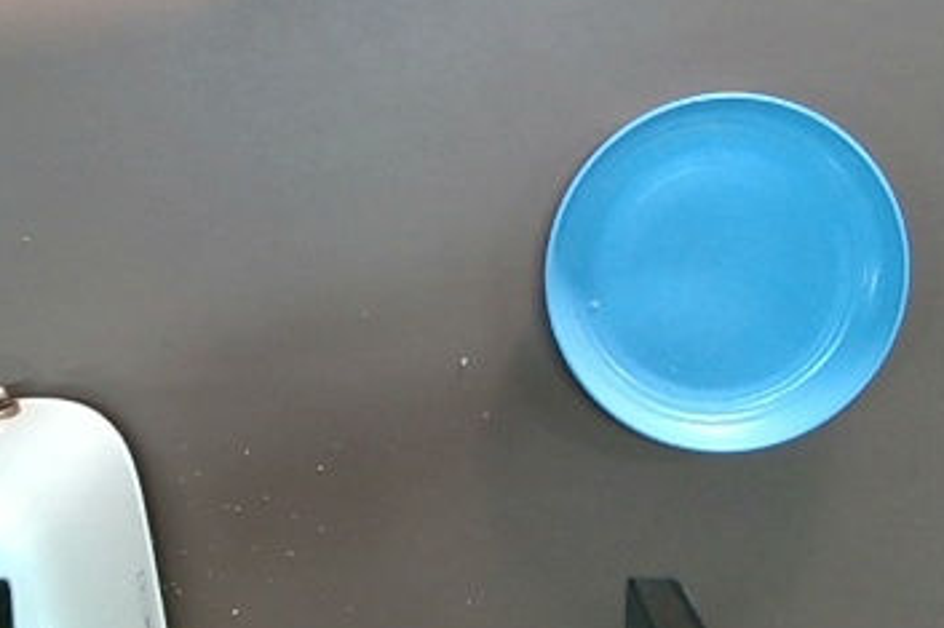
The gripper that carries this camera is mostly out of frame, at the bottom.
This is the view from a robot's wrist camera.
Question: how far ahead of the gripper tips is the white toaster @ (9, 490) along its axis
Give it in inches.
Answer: 11.2

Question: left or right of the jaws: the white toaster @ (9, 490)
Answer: left

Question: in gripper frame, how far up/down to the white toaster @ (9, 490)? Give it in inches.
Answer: down by 3.4

